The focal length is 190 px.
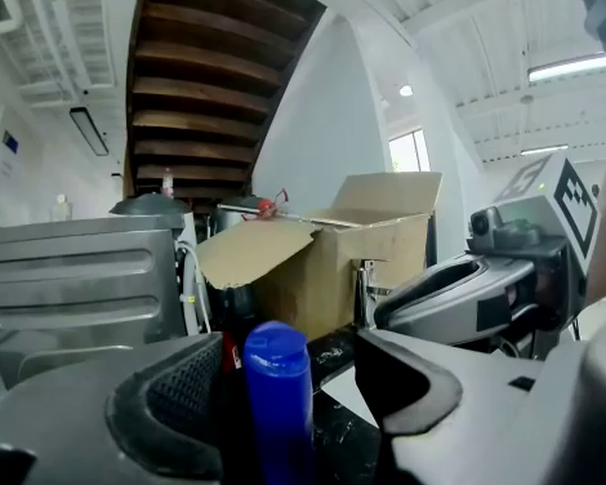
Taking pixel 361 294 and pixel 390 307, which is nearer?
pixel 390 307

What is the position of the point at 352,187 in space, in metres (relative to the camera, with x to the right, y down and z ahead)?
(0.295, -0.322, 1.111)

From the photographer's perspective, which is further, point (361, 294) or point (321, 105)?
point (321, 105)

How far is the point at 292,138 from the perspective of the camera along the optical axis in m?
1.583

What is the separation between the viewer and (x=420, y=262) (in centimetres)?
69.1

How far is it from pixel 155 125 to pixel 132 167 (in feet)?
1.615

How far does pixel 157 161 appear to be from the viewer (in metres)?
1.553

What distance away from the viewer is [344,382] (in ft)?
0.927

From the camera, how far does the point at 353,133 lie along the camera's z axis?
111.7 centimetres

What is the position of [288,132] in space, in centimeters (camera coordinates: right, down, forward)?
(-12.4, -100.1, 161.2)

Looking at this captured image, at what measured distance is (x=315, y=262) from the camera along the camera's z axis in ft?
1.561

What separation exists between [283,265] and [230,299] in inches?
34.59

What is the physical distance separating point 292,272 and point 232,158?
68.09 inches

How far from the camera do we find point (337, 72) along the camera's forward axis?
44.04 inches

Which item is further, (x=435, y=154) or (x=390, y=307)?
(x=435, y=154)

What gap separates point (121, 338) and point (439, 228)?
198.6 cm

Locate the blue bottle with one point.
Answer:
[281, 425]

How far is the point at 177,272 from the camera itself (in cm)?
37.6
